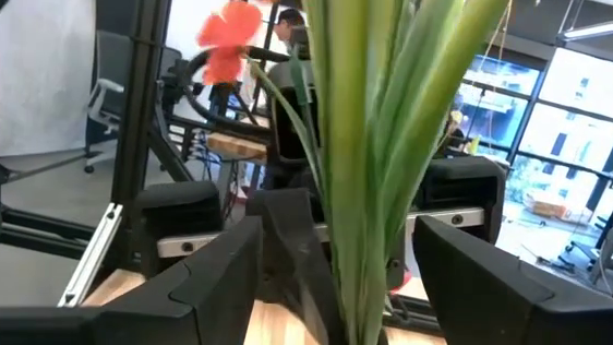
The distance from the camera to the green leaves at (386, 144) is 0.1 m.
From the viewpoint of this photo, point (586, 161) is 4.4 m away.
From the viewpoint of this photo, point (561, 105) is 4.3 m away.
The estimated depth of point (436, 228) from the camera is 0.1 m.
